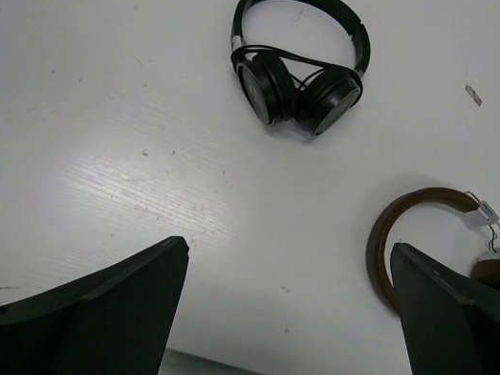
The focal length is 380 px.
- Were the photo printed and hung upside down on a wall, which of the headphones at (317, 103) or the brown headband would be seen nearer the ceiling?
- The brown headband.
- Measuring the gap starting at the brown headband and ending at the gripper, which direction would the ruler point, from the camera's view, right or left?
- Left.
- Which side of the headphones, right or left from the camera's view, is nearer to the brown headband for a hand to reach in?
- Right.
